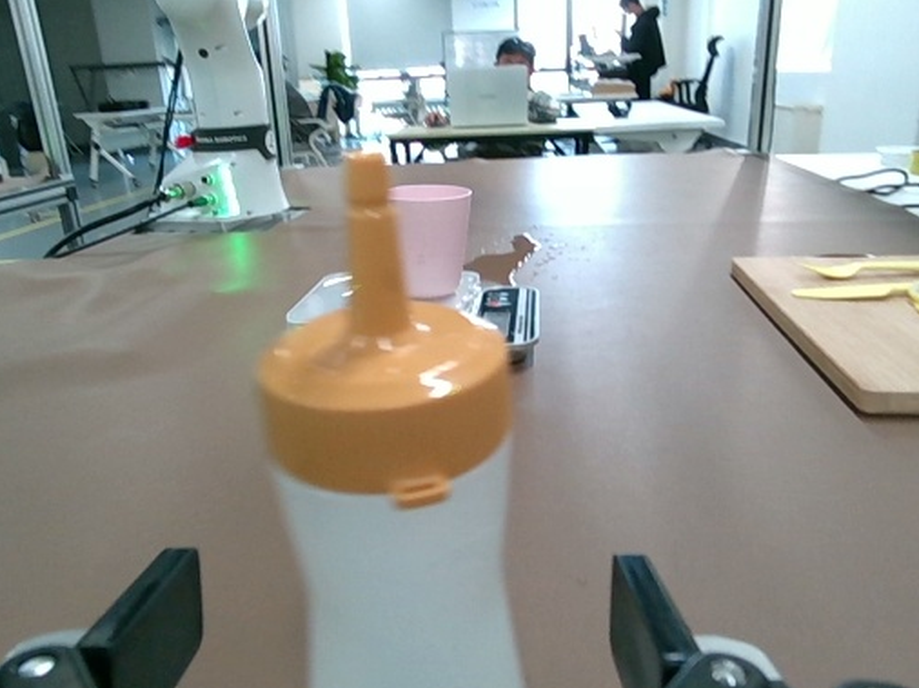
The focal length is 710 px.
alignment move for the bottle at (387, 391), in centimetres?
left by 0.2 centimetres / up by 5.0 centimetres
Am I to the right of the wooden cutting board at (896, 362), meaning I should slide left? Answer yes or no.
no
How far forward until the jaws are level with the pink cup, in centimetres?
about 39.0 centimetres
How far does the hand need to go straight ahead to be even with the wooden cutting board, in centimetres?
about 30.1 centimetres
